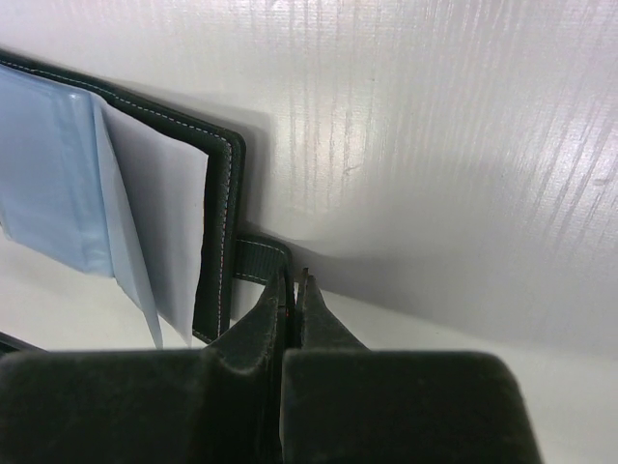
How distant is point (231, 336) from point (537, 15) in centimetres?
10.3

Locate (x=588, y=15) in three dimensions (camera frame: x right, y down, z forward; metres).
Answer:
(0.062, -0.049, 0.084)

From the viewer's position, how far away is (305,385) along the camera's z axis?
0.107ft

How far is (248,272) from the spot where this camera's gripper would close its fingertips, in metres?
0.021

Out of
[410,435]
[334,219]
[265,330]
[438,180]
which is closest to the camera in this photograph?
[410,435]

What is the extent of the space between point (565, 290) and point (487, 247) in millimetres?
27

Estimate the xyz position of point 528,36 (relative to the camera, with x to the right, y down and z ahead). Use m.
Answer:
(0.052, -0.047, 0.090)

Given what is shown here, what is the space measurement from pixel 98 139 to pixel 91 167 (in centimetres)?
1.5

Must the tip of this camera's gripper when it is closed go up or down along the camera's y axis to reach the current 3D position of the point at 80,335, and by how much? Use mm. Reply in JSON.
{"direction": "down", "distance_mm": 50}

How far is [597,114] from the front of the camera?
0.092 meters

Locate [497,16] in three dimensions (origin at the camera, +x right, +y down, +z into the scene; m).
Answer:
(0.045, -0.052, 0.090)

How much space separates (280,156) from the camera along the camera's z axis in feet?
0.428

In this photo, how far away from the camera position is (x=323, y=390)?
0.032m

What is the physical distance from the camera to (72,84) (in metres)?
0.144

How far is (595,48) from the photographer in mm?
86

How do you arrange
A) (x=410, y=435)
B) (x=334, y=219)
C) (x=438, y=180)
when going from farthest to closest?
1. (x=334, y=219)
2. (x=438, y=180)
3. (x=410, y=435)

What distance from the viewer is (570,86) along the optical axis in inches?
3.59

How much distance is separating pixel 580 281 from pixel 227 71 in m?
0.128

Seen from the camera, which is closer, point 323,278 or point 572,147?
point 572,147

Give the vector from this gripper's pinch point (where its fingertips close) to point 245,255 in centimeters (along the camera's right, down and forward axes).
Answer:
(-2.0, -1.1, 0.4)

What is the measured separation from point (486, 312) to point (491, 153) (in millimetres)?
56

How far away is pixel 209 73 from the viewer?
0.413 ft

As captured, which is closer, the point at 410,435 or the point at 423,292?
the point at 410,435

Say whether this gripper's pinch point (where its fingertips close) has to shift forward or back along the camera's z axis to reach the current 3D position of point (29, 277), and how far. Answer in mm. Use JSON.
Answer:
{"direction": "forward", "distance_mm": 95}

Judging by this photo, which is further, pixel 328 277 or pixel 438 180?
pixel 328 277

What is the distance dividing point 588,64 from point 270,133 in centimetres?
8.9

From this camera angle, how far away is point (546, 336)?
0.411ft
